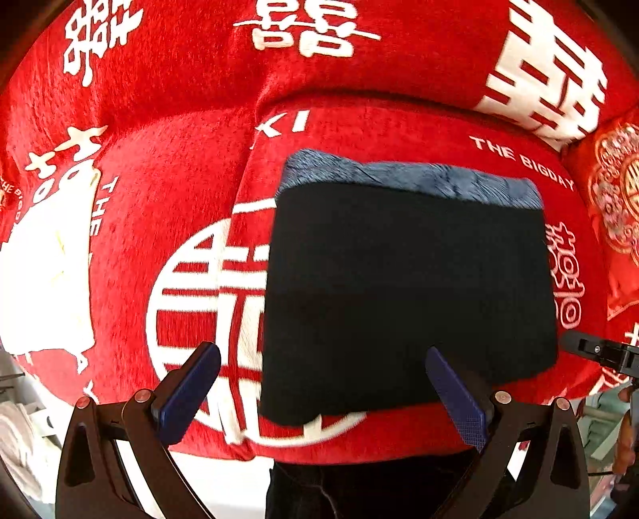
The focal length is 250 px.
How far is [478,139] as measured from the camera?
0.960 feet

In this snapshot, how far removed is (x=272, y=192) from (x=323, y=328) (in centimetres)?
18.7

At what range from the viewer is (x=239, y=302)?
9.60 inches

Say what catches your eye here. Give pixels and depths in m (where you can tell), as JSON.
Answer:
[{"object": "matching backrest", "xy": [200, 72]}, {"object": "dark pants", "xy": [407, 296], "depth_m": 0.158}, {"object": "embroidered red pillow", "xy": [617, 188]}]

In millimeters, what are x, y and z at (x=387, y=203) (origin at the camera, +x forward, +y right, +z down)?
(167, 47, -49)

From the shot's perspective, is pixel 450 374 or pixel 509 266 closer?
pixel 450 374

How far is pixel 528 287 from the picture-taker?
0.524ft

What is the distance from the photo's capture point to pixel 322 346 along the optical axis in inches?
5.99

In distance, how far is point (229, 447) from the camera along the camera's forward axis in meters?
0.225

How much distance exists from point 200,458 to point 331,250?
0.329 m

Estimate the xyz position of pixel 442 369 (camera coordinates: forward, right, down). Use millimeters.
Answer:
(92, 53, 43)

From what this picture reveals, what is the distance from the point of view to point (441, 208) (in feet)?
0.565

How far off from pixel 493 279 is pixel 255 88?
15.46 inches

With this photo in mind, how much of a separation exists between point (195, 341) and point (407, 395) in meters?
0.210

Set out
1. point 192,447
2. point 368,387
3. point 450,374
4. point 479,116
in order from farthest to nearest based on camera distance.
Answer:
point 479,116
point 192,447
point 368,387
point 450,374

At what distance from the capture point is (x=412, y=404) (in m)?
0.149

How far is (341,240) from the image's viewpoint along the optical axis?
16.1cm

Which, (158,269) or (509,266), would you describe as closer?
(509,266)
